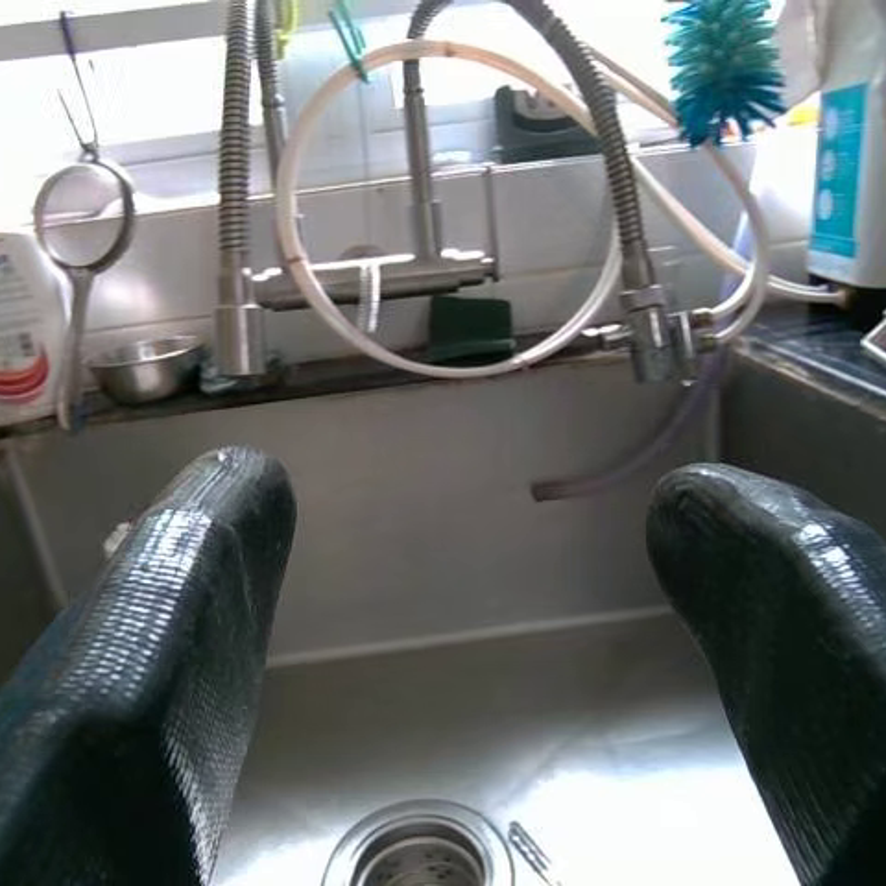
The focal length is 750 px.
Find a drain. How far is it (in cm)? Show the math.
Position in the image: (418, 840)
Endpoints: (340, 843), (502, 843)
Size in the image = 502 - 340 = 162 px
True size ≈ 9.6 cm
Depth = focal length * true size / size in the image = 750 * 9.6 / 162 = 44.4 cm
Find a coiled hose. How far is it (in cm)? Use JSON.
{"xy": [569, 50], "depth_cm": 39.2}
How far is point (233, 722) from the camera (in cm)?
7.5
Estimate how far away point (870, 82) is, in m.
0.425
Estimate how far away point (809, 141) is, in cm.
51.0
